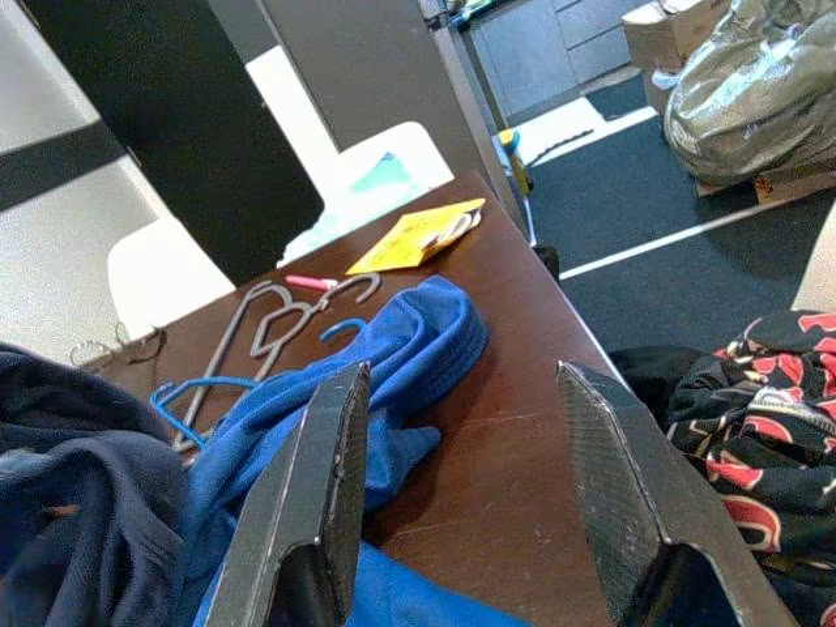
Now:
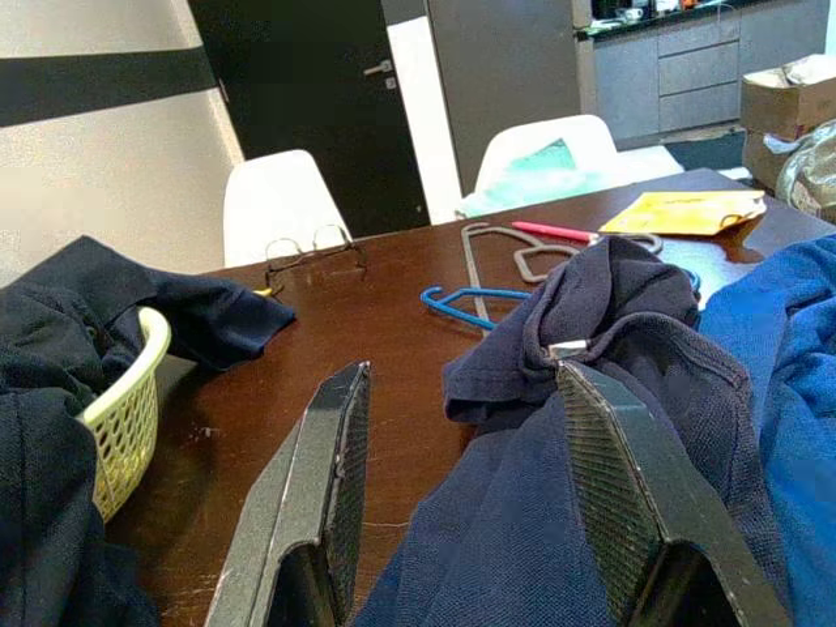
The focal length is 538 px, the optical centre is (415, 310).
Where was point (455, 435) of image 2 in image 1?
hidden
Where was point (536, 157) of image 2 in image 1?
[371, 175]
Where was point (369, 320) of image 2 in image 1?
hidden
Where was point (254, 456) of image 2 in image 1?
out of view
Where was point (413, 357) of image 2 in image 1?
hidden
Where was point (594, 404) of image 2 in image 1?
on the gripper
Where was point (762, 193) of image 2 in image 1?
[481, 203]
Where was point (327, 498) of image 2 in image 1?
on the gripper
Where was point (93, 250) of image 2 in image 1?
out of view
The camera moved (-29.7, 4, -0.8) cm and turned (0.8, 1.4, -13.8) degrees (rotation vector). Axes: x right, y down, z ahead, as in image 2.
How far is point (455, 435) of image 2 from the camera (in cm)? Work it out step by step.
Match in image 1: hidden, so can't triangulate
Depth by eye ~ 35.5 cm
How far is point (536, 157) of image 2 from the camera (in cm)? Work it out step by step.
Match in image 1: (371, 175)
Lens distortion: small
Corrected for the turn = (371, 175) rotated by (-0.8, -1.4, 13.8) degrees = (391, 175)
Shift in x = 391 - 536 = -145 px
Pixels from centre = 391 - 415 = -24 px
Depth = (focal length * move right - pixels from centre * move ahead) / shift = (538 * (-29.7) - (-24) * (-0.8)) / (-145) = (-15978.6 - 19.2) / (-145) = -15997.8 / (-145) = 110.3 cm
